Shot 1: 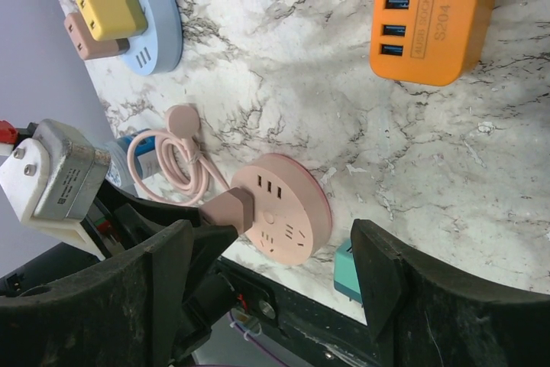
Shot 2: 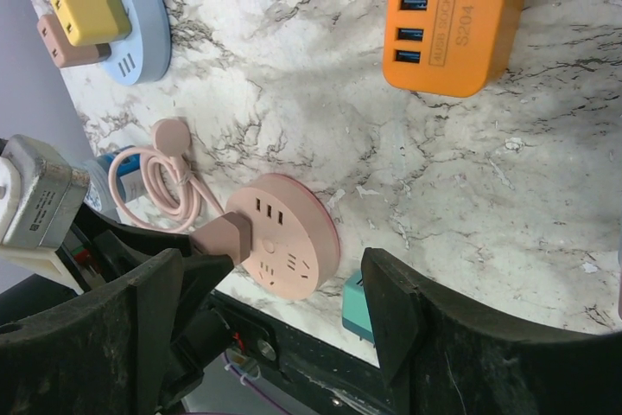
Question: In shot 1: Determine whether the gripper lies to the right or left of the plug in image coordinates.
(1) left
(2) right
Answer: (2)

